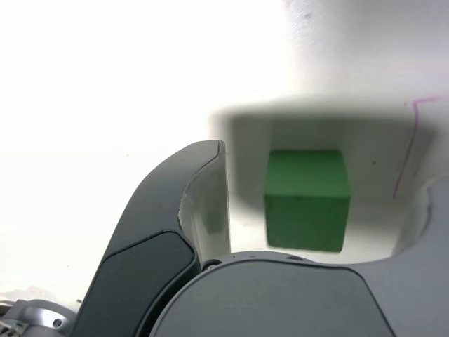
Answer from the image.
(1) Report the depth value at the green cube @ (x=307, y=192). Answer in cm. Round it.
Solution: 13 centimetres.
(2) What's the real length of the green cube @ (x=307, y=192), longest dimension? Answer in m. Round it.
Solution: 0.05 metres.
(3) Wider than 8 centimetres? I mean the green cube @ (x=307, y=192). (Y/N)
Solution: N.
